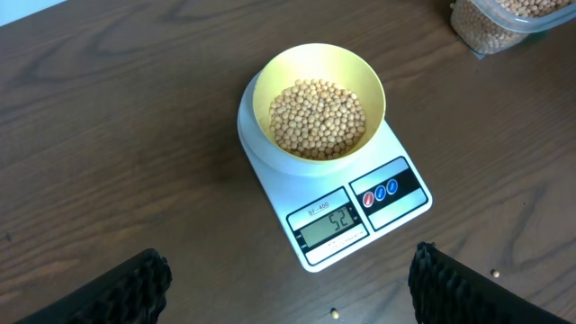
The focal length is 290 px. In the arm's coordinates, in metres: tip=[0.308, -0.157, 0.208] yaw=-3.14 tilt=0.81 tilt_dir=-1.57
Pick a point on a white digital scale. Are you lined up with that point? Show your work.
White digital scale: pixel (343, 202)
Going straight down, the gripper lands at: (288, 269)
Error right in the image ≈ 0.055 m
Error up in the image ≈ 0.064 m
Image right, in the arm's axes = (cos(yaw), sin(yaw)) = (cos(-3.14), sin(-3.14)) = (-1.000, -0.002)
Image up, in the arm's axes = (-sin(yaw), cos(yaw)) = (0.002, -1.000)
Move = error right × image right + error up × image up = 0.055 × (-1.000, -0.002) + 0.064 × (0.002, -1.000) = (-0.055, -0.064) m
Target = tip + move = (0.308, -0.157) + (-0.055, -0.064) = (0.253, -0.221) m
Length of the move = √((-0.055)² + (-0.064)²) = 0.084 m
Lined up (within 0.02 m)? 0.084 ≥ 0.02, so no
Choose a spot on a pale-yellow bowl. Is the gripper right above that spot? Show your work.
Pale-yellow bowl: pixel (312, 61)
Going straight down, the gripper lands at: (288, 269)
Error right in the image ≈ 0.023 m
Error up in the image ≈ 0.195 m
Image right, in the arm's axes = (cos(yaw), sin(yaw)) = (cos(-3.14), sin(-3.14)) = (-1.000, -0.002)
Image up, in the arm's axes = (-sin(yaw), cos(yaw)) = (0.002, -1.000)
Move = error right × image right + error up × image up = 0.023 × (-1.000, -0.002) + 0.195 × (0.002, -1.000) = (-0.023, -0.195) m
Target = tip + move = (0.308, -0.157) + (-0.023, -0.195) = (0.285, -0.352) m
Length of the move = √((-0.023)² + (-0.195)²) = 0.196 m
Lined up (within 0.02 m)? 0.196 ≥ 0.02, so no
